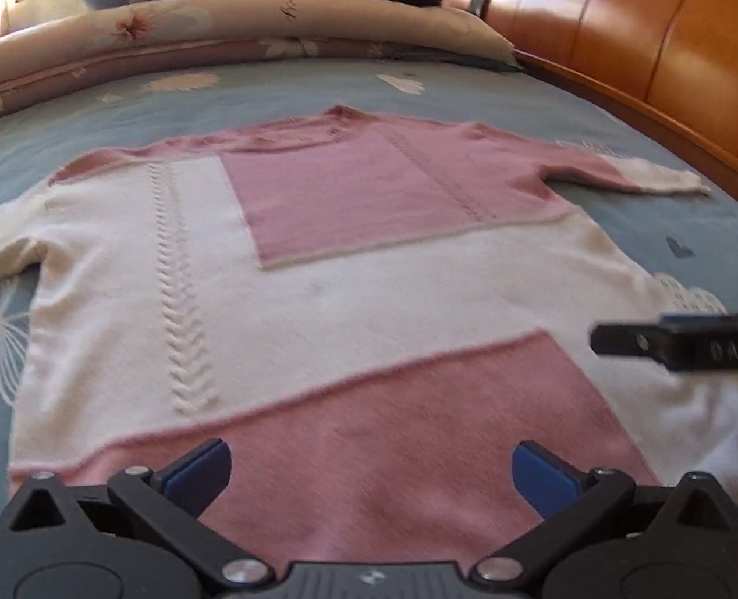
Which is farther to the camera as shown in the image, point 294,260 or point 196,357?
point 294,260

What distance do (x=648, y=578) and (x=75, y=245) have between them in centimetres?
33.9

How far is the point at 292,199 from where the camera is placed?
0.328 m

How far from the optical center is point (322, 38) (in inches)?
34.30

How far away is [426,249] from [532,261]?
77 mm

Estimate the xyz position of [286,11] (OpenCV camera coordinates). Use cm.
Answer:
(-17.5, -62.4, 77.1)

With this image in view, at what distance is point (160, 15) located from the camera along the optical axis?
26.59 inches

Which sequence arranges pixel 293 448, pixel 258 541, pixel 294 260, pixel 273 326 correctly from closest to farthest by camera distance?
1. pixel 258 541
2. pixel 293 448
3. pixel 273 326
4. pixel 294 260

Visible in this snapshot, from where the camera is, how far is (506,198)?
362 mm

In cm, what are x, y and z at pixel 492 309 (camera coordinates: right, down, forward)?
(7.3, 0.5, 24.9)

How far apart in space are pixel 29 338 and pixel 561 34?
1.260 metres

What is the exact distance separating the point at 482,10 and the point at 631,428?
1449 mm

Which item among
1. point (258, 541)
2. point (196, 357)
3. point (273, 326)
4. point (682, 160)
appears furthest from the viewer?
point (682, 160)

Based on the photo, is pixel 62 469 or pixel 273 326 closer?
pixel 62 469

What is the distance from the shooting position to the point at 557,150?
1.662 feet

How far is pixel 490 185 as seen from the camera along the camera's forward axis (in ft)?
1.237

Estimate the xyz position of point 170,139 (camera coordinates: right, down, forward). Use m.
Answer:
(-0.215, -0.179, 0.419)

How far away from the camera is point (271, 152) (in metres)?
0.403

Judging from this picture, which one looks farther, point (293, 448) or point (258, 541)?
point (293, 448)

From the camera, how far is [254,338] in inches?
8.44

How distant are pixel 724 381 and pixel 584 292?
12.5cm

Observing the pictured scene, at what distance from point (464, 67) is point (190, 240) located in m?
0.962

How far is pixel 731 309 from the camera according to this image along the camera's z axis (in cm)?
30.2
